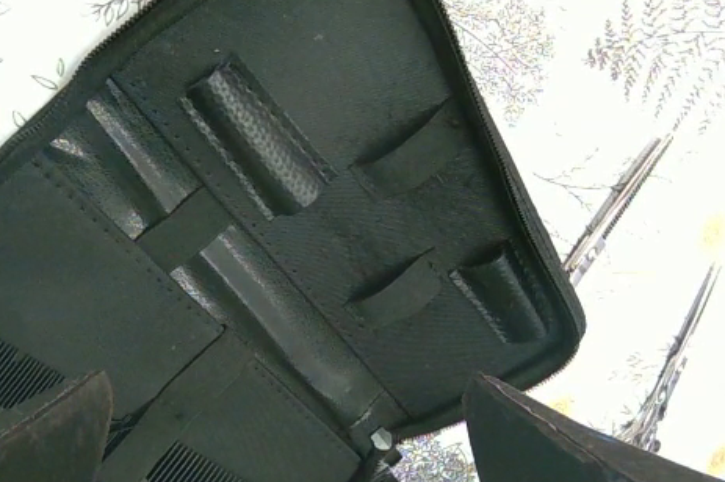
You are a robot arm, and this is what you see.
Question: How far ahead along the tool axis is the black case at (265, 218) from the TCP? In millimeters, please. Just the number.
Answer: 84

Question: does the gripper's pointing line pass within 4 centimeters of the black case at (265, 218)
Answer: Yes

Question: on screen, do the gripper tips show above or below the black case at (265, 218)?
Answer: Below

